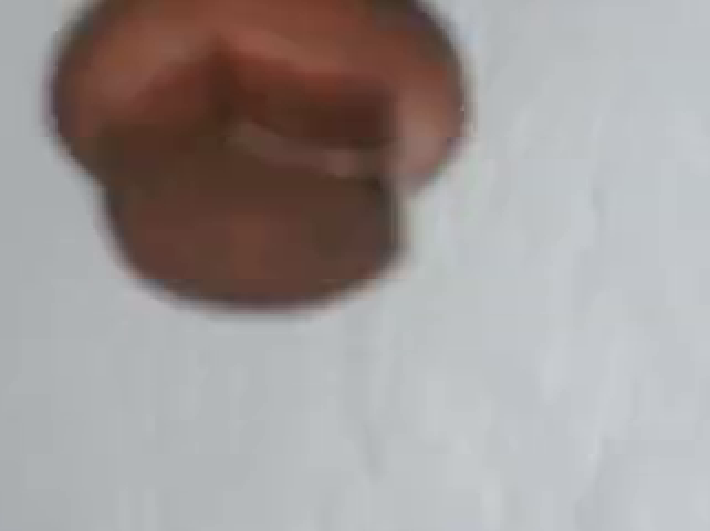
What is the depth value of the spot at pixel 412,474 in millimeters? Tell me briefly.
Approximately 292 millimetres.

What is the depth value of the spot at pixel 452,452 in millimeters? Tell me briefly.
Approximately 293 millimetres.

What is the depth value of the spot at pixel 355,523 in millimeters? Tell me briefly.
Approximately 292 millimetres.

